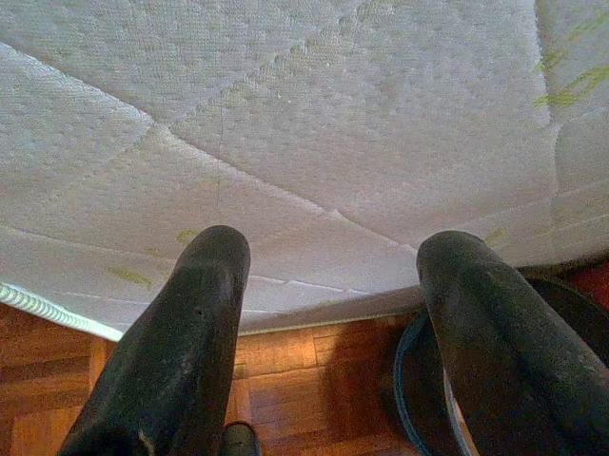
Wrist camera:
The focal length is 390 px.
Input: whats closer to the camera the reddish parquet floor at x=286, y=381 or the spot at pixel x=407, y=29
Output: the spot at pixel x=407, y=29
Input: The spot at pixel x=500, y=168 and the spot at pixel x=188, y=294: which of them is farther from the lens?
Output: the spot at pixel x=500, y=168
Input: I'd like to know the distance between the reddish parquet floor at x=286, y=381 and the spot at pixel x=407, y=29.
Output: ~64.4 cm
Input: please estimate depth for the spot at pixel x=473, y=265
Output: ~8.3 cm
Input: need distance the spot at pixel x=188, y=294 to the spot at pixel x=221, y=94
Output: ~6.7 cm
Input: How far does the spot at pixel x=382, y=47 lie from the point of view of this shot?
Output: ~10.6 cm
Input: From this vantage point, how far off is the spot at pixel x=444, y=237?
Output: ~9.9 cm
